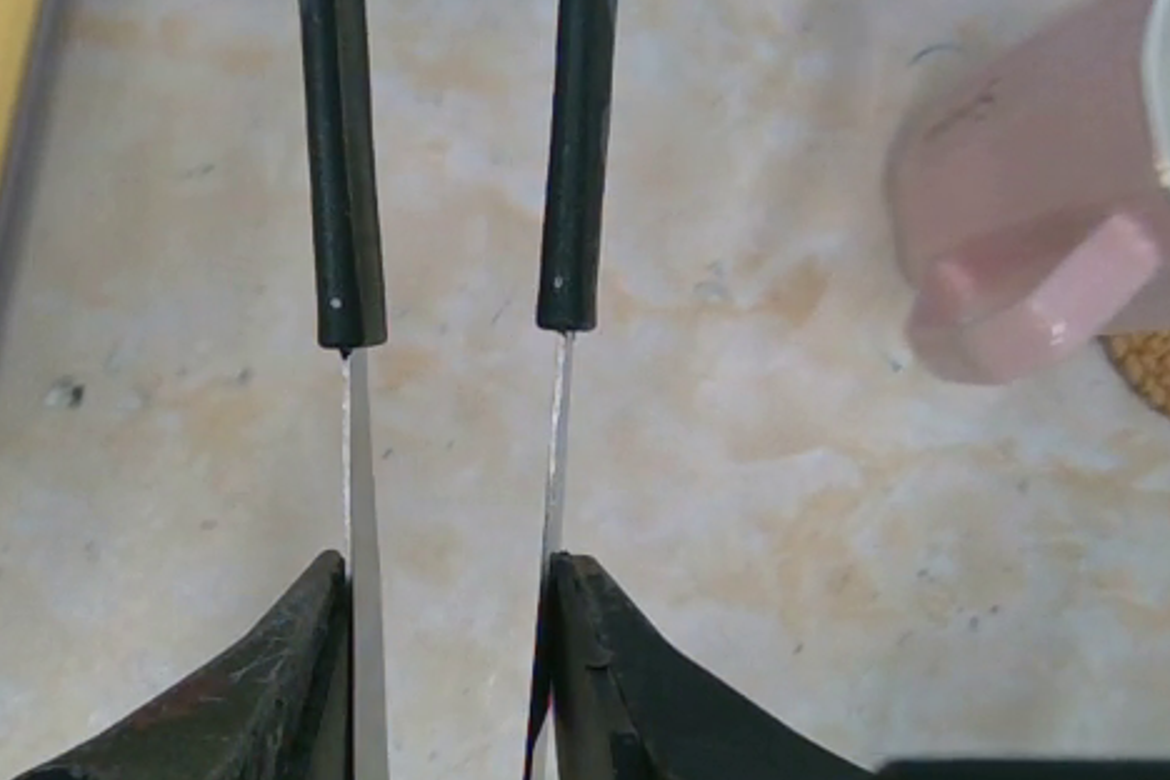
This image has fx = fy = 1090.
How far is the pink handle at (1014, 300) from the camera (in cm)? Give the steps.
True size ≈ 5.1 cm
Edges: (914, 344), (1153, 242)
Apparent size = √((1153 - 914)² + (344 - 242)²) = 260 px
Depth = focal length · true size / apparent size = 1090 · 5.1 / 260 = 21.4 cm
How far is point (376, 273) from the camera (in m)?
0.128
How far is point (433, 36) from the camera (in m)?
0.287
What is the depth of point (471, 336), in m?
0.286
